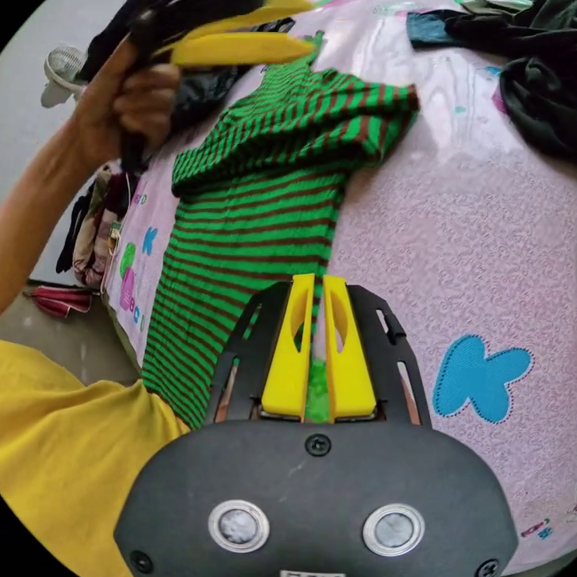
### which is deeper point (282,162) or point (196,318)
Point (196,318).

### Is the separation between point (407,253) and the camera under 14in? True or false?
True.

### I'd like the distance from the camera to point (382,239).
About 7.0in.

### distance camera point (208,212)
About 12.8in.

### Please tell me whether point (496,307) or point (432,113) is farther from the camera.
Point (432,113).

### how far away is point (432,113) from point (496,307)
About 8.1in.

